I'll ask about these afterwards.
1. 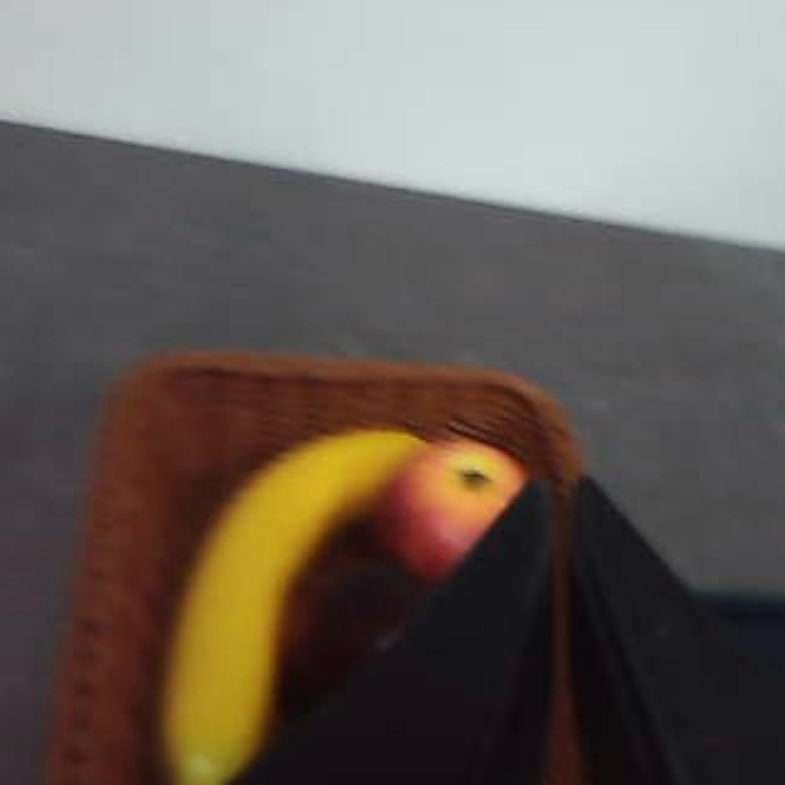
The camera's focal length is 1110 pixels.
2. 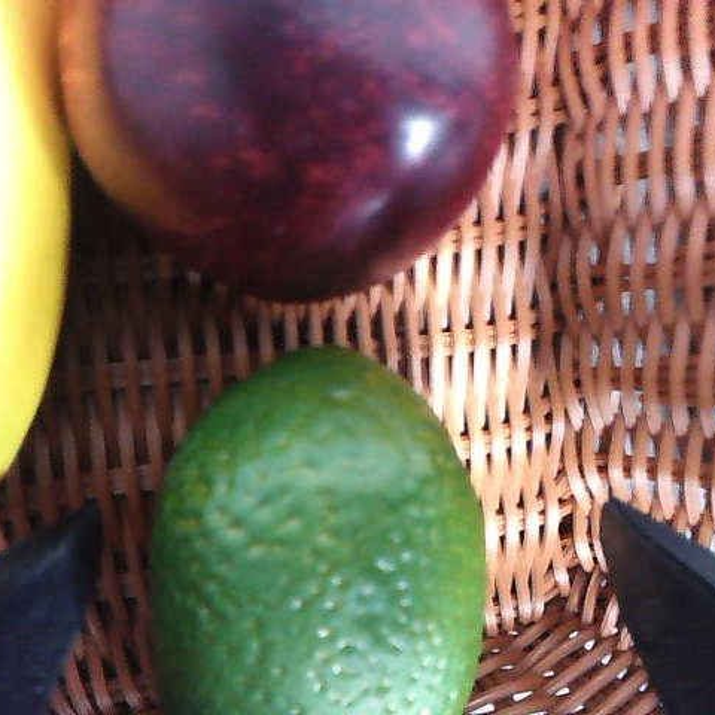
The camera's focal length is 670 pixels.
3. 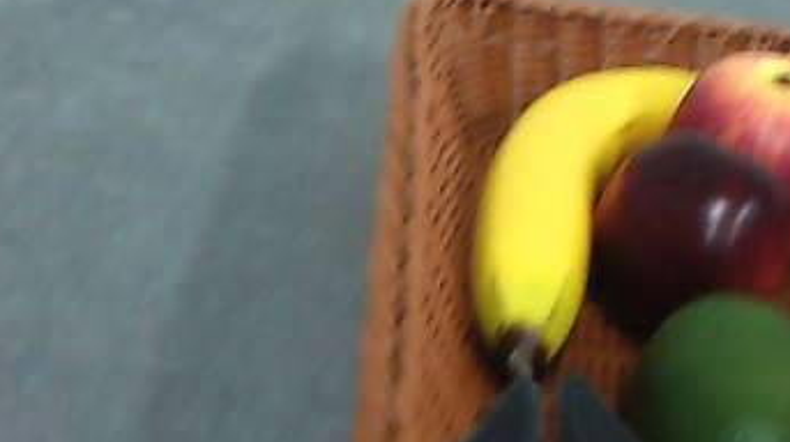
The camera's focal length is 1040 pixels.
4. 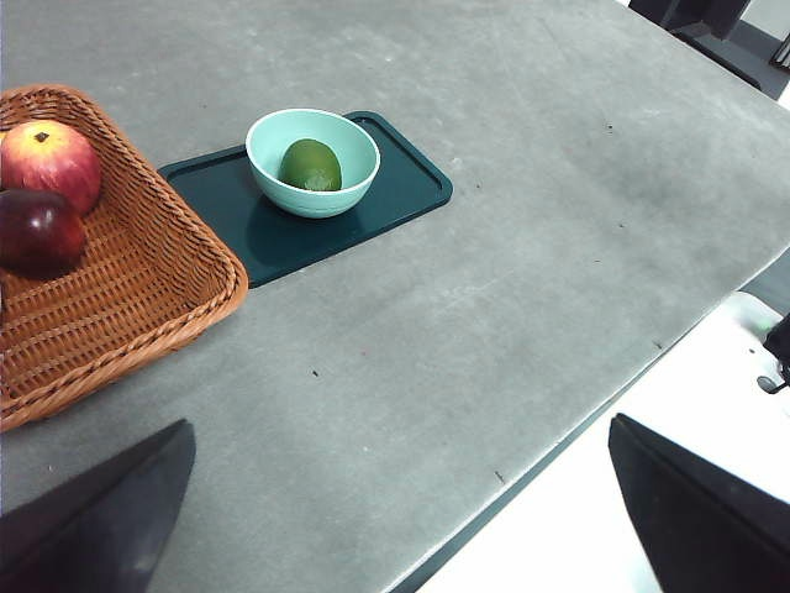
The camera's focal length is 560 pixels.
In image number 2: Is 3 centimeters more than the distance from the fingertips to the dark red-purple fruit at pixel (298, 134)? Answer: Nope.
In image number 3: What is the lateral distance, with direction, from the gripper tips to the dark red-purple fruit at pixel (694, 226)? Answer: Roughly 4.2 centimeters to the right.
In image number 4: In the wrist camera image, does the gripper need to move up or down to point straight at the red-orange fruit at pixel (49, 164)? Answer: That's a move up.
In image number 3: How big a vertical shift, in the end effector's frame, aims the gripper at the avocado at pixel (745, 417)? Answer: You need 7.1 centimeters down.
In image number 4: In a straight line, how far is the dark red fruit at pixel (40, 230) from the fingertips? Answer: Close to 37.5 centimeters.
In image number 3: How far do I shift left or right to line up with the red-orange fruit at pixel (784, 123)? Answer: That's 7.8 centimeters to the right.
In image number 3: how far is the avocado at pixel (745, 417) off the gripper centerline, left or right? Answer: I'd say 4.4 centimeters to the right.
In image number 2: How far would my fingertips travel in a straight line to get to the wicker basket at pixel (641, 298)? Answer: 7.2 centimeters away.
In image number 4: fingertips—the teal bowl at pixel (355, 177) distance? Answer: It measures 44.4 centimeters.
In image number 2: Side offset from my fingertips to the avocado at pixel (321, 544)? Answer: Approximately 0.6 centimeters to the left.
